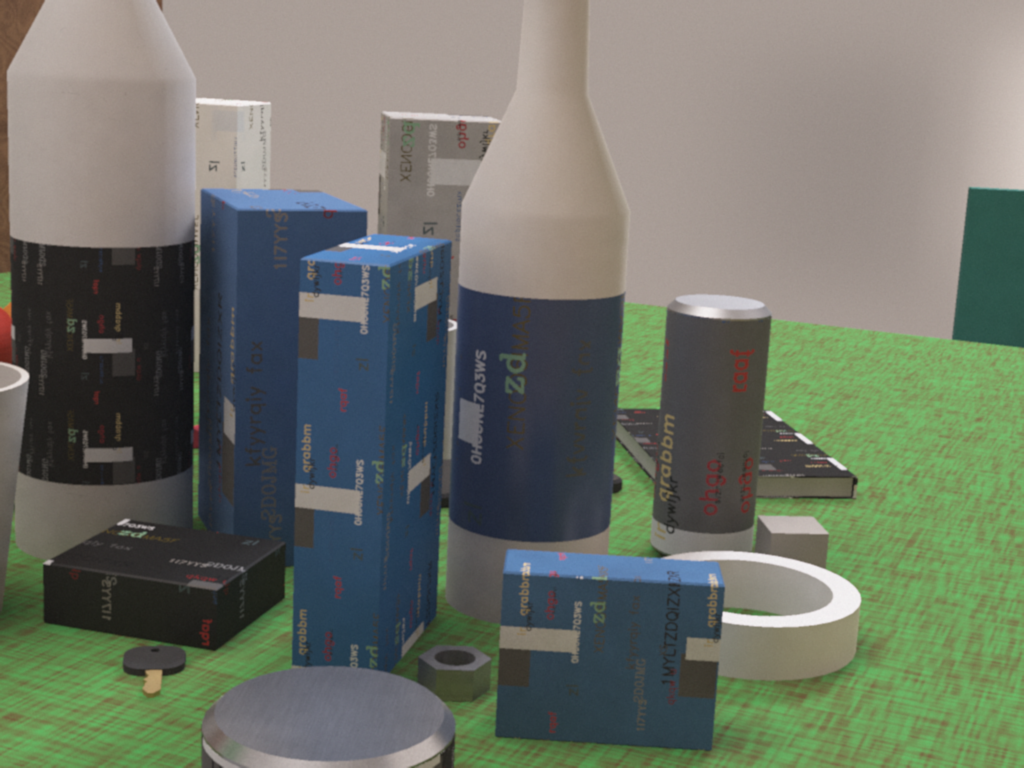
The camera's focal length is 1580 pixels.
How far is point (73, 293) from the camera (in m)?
0.740
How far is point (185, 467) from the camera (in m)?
0.793
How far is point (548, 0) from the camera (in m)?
0.681
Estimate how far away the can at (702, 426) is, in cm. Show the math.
True span ≈ 5.1 cm
Endpoints: (659, 423), (761, 430)
Apparent span = √((761 − 659)² + (430 − 423)²) = 102 px
Depth = focal length × true span ÷ apparent span = 1580 × 5.1 ÷ 102 = 79.0 cm
